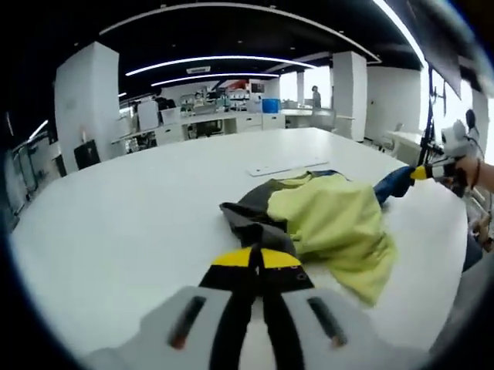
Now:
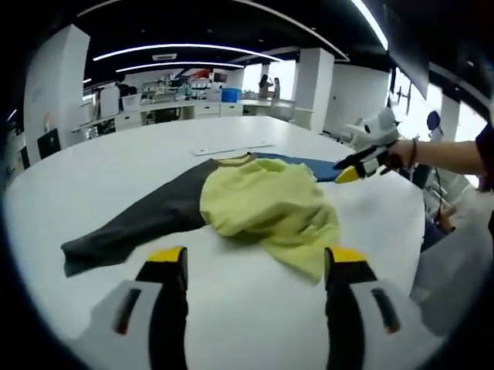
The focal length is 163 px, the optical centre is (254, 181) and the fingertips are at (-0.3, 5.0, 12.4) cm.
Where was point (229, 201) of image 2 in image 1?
[297, 223]
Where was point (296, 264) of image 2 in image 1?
[358, 287]
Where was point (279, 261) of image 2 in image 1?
[343, 284]
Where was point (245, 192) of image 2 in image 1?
[313, 216]
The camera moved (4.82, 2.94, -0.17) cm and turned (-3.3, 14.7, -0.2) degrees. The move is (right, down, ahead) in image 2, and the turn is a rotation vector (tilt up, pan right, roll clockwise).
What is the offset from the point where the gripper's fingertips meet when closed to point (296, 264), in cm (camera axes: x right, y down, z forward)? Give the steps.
Match in image 1: (358, 287)
Lens distortion: too large to triangulate
Depth ≈ 18.8 cm
Right of the camera ≈ 5.5 cm
Down from the camera ≈ 10.8 cm
From the fingertips = (right, down, depth) - fingertips = (5.5, 10.8, 18.8) - (-0.3, 5.0, 12.4) = (5.8, 5.8, 6.4) cm
Would the fingertips close on that exact spot? no
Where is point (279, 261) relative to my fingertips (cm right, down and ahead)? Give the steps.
Match in image 1: (343, 284)
Lens distortion: too large to triangulate
Depth ≈ 19.4 cm
Right of the camera ≈ 3.3 cm
Down from the camera ≈ 10.5 cm
From the fingertips = (right, down, depth) - fingertips = (3.3, 10.5, 19.4) - (-0.3, 5.0, 12.4) = (3.6, 5.5, 7.0) cm
Would the fingertips close on that exact spot? no
